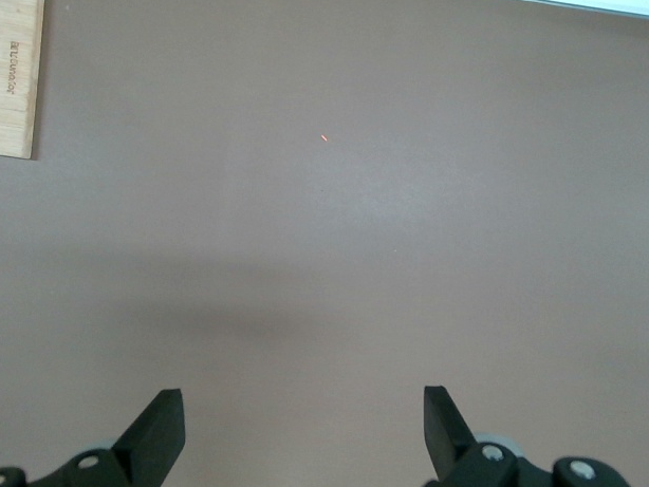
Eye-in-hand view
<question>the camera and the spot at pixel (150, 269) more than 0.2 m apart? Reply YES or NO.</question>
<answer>YES</answer>
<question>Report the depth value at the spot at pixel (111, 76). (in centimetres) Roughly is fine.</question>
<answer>58 cm</answer>
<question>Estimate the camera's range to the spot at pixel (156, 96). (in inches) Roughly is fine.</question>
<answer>23 in</answer>
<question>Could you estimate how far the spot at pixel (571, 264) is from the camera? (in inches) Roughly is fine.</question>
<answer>24 in</answer>
